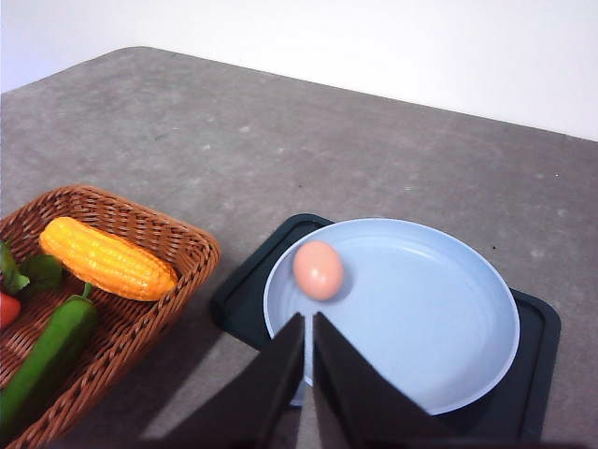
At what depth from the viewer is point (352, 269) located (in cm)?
39.4

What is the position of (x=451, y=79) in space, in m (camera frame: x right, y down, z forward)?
(0.219, -0.219, 0.644)

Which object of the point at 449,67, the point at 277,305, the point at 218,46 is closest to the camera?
the point at 277,305

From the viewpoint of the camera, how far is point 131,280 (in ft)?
1.108

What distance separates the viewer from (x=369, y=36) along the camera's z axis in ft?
2.191

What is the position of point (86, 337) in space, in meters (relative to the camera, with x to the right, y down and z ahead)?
(-0.166, 0.085, 0.319)

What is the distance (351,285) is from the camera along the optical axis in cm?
38.2

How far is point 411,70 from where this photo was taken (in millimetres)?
666

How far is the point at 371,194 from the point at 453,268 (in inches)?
5.97

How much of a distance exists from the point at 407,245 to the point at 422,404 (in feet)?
0.512

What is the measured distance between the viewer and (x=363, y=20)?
658 millimetres

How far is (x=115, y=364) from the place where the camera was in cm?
26.6

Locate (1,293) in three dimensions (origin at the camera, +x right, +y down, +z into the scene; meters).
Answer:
(-0.241, 0.055, 0.334)

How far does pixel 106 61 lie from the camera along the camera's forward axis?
0.839 metres

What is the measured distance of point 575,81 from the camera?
1.865ft

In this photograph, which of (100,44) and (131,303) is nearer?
(131,303)

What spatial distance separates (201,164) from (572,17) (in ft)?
1.659

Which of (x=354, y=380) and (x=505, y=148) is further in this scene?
(x=505, y=148)

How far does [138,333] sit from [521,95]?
0.592 meters

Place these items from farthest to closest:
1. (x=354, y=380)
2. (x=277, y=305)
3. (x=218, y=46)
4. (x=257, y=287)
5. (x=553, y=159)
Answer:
1. (x=218, y=46)
2. (x=553, y=159)
3. (x=257, y=287)
4. (x=277, y=305)
5. (x=354, y=380)

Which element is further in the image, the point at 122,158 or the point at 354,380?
the point at 122,158

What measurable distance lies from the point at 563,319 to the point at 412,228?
148 millimetres

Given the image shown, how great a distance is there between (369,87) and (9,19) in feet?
3.242
